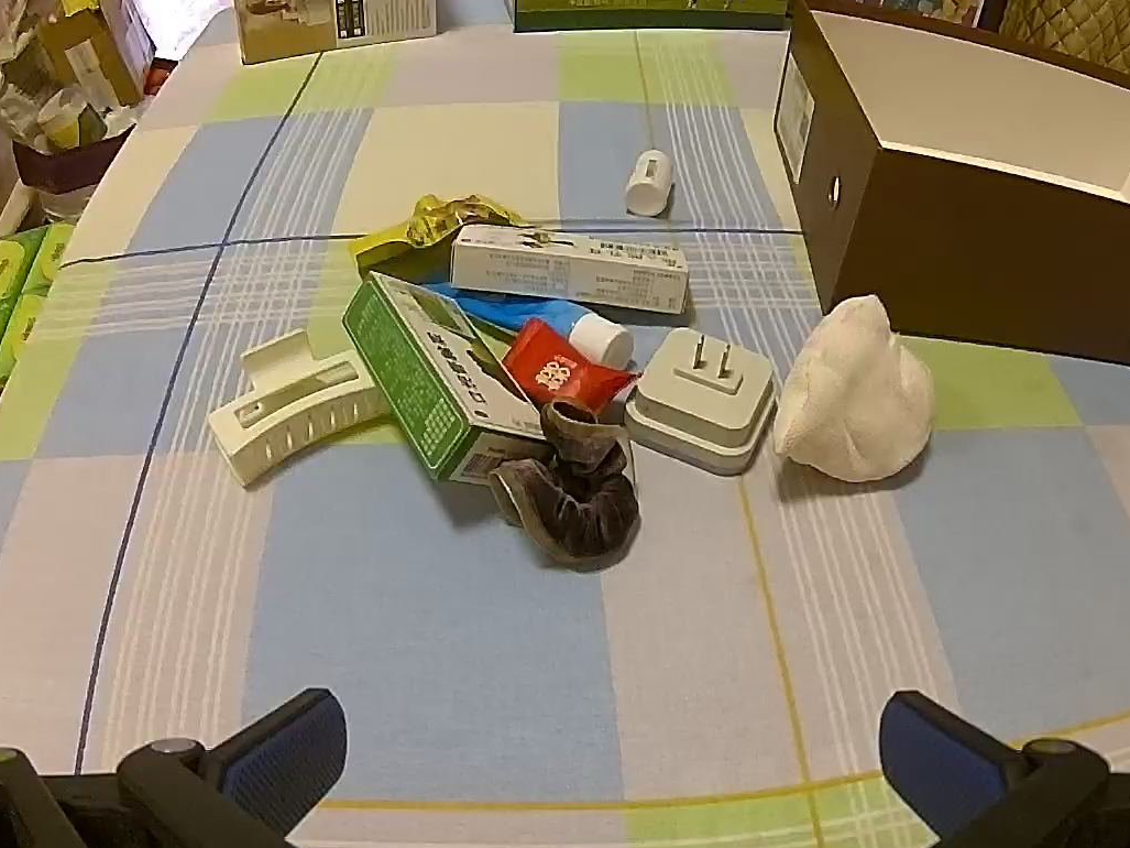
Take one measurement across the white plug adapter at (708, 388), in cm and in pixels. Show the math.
Physical size ≈ 6.3 cm
Edge pixels: (680, 460), (727, 341)
Size in the image = √((727 − 680)² + (460 − 341)²) = 128 px
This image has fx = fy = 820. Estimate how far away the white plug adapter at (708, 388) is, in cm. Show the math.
Depth = focal length × physical size ÷ size in the image = 820 × 6.3 ÷ 128 = 40.4 cm
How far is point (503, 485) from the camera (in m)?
0.325
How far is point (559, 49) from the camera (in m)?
0.656
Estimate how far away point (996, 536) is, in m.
0.377
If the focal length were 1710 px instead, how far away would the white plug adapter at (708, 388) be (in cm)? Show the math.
Depth = focal length × physical size ÷ size in the image = 1710 × 6.3 ÷ 128 = 84.2 cm
